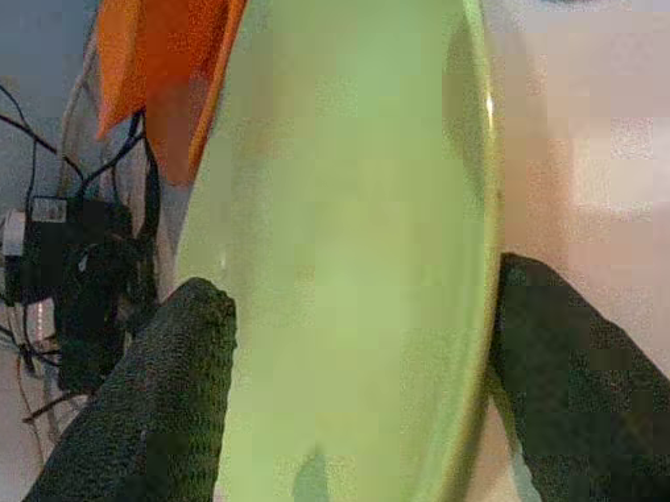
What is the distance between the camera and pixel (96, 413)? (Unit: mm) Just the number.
66

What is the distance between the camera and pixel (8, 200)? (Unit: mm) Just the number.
612

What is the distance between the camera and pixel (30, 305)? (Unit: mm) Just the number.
565

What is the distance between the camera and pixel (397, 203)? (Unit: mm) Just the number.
132

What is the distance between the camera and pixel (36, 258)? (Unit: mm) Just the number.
555

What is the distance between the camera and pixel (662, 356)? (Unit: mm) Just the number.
85

